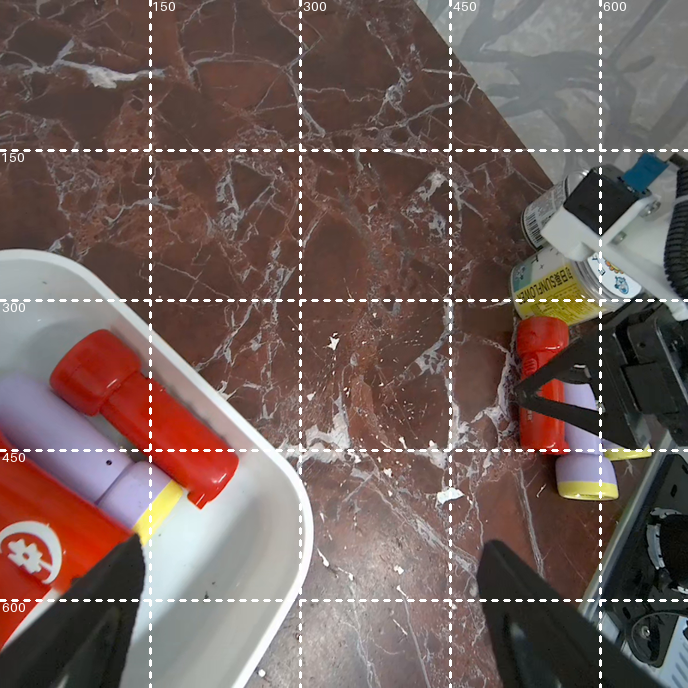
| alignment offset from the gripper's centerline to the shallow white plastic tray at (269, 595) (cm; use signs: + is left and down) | +2, +13 |
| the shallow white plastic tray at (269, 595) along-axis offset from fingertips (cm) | 7 |
